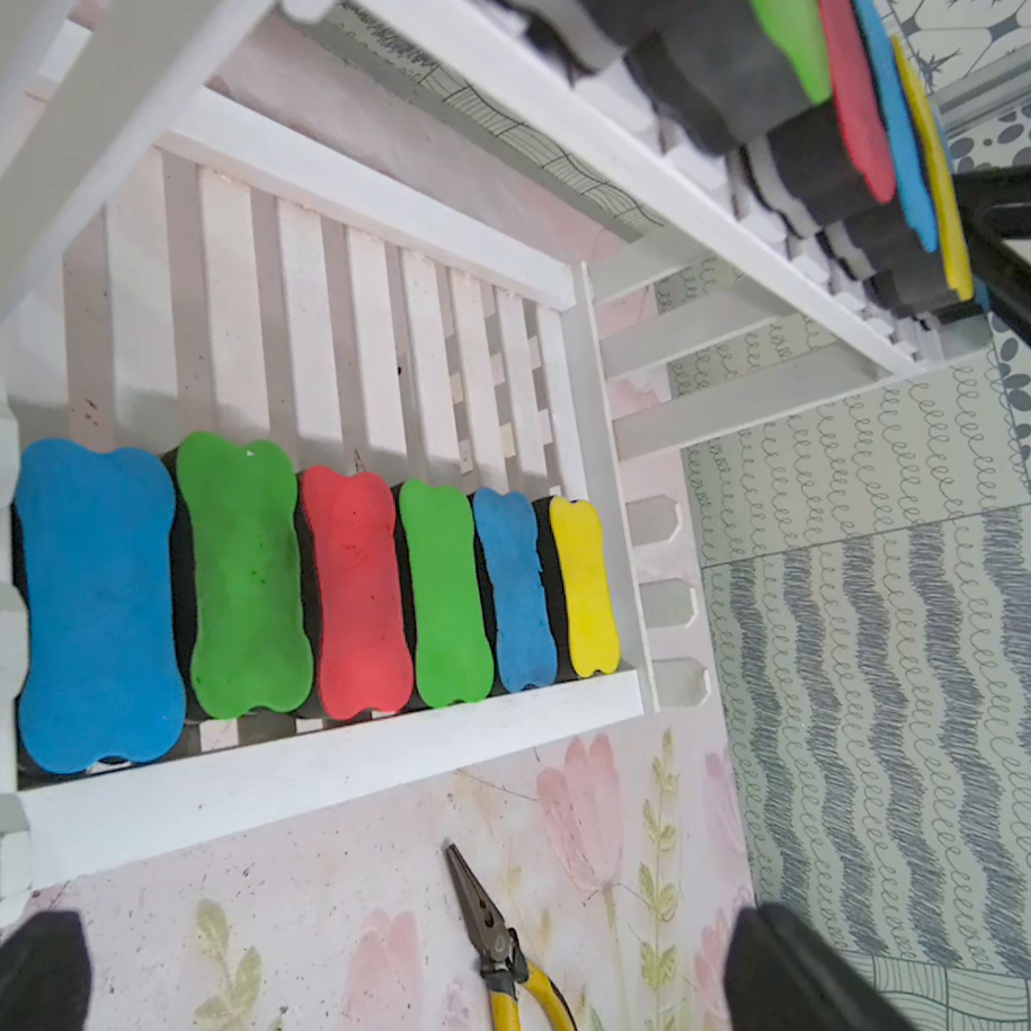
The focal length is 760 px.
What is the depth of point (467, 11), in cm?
9.2
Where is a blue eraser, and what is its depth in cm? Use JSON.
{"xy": [96, 504], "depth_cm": 18.0}
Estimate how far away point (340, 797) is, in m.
0.22
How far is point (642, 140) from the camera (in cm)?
12.6
